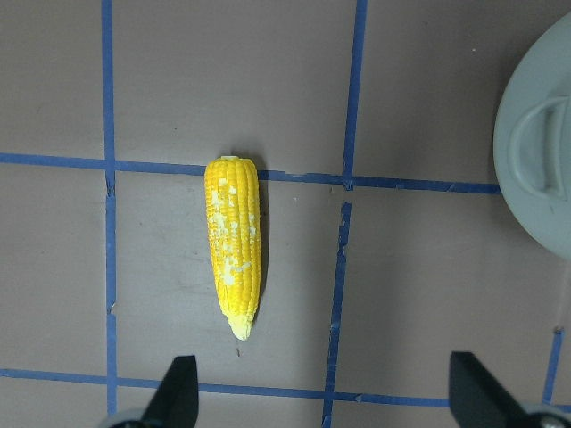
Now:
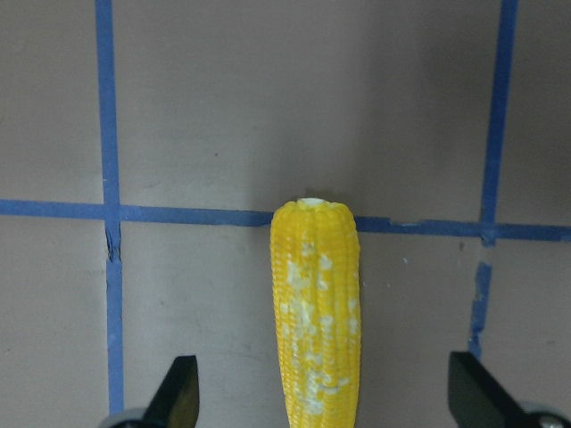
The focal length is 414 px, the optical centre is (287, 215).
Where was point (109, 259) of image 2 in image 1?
[107, 195]
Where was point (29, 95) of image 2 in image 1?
[60, 90]
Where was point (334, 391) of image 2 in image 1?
[240, 270]
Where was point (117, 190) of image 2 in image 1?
[113, 150]
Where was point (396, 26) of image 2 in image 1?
[285, 50]
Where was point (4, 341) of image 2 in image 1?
[40, 247]
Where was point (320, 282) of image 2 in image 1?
[229, 201]
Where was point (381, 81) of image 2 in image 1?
[277, 84]
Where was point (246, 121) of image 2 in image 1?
[193, 108]
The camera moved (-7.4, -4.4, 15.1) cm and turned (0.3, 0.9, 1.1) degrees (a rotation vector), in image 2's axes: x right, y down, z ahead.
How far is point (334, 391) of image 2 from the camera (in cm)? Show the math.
In image 1: (240, 270)
Lens distortion: small
Corrected for the turn = (240, 270) rotated by (-0.3, -0.9, -1.1) degrees = (234, 273)
Parallax in y = 273 - 391 = -118 px
Pixels from centre = 273 - 215 = 58 px
Depth = (focal length * move down - pixels from centre * move ahead) / parallax = (414 * (-4.4) - 58 * 15.1) / (-118) = (-1821.6 - 875.8) / (-118) = -2697.4 / (-118) = 22.9 cm
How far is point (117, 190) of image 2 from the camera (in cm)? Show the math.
In image 1: (113, 150)
Lens distortion: small
Corrected for the turn = (113, 150) rotated by (-0.3, -0.9, -1.1) degrees = (104, 155)
Parallax in y = 155 - 190 = -35 px
Pixels from centre = 155 - 215 = -60 px
Depth = (focal length * move down - pixels from centre * move ahead) / parallax = (414 * (-4.4) - (-60) * 15.1) / (-35) = (-1821.6 - (-906)) / (-35) = -915.6 / (-35) = 26.2 cm
